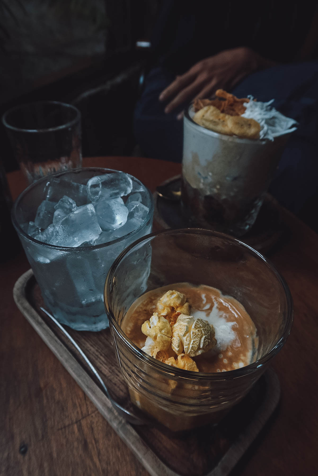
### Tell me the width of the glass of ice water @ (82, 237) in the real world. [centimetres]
Around 8.3 cm, I'd say.

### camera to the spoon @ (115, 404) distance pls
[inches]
Close to 8.9 in.

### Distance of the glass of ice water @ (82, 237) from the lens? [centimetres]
23.0 cm.

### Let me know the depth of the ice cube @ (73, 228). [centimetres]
Roughly 23.3 cm from the viewpoint.

